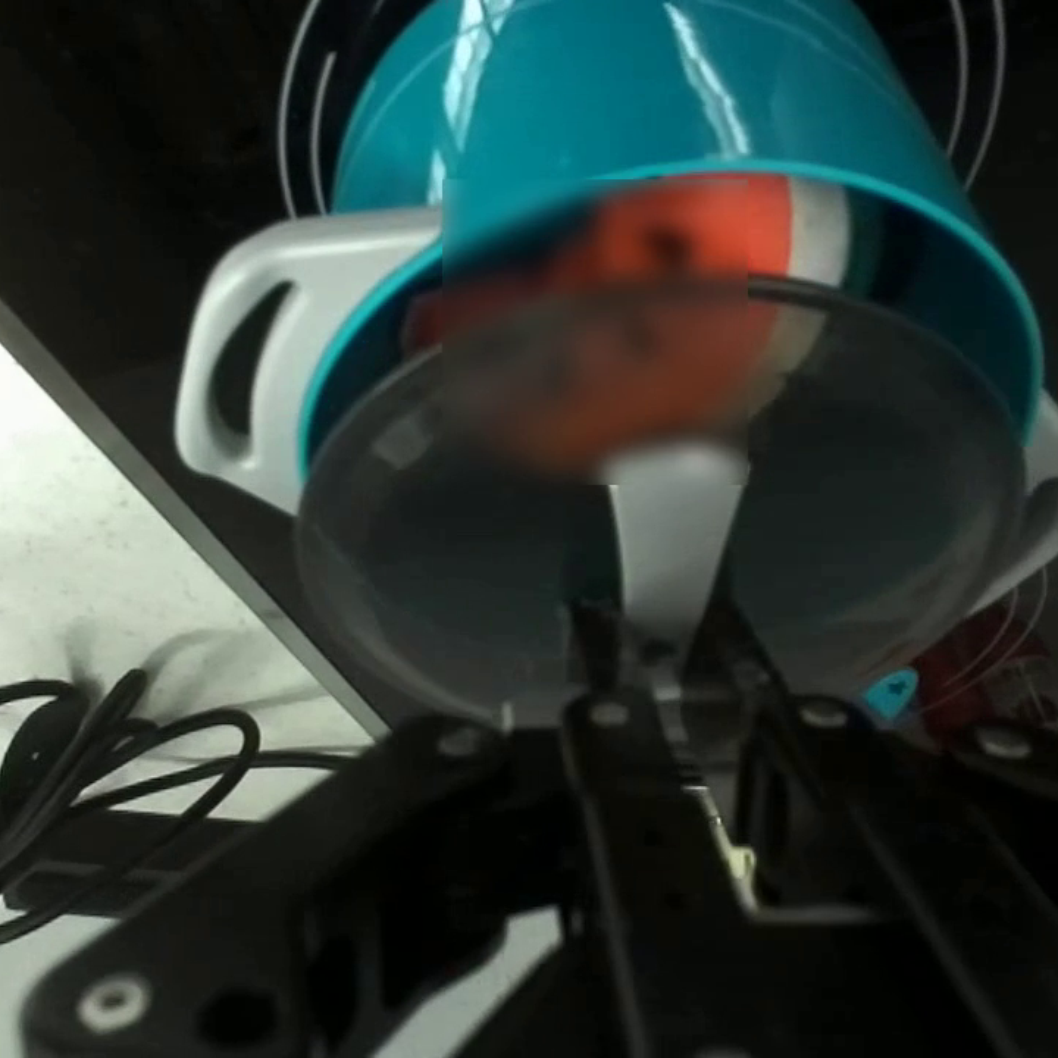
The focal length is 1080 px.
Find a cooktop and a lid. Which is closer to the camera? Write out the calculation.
Cooktop: pixel (50, 127), depth ≈ 22.1 cm
Lid: pixel (689, 435), depth ≈ 14.6 cm
Comparison: 14.6 < 22.1
Answer: lid
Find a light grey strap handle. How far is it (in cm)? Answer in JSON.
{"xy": [324, 254], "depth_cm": 13.6}
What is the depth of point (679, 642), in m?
0.16
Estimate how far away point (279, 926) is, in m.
0.09
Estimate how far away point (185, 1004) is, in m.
0.08
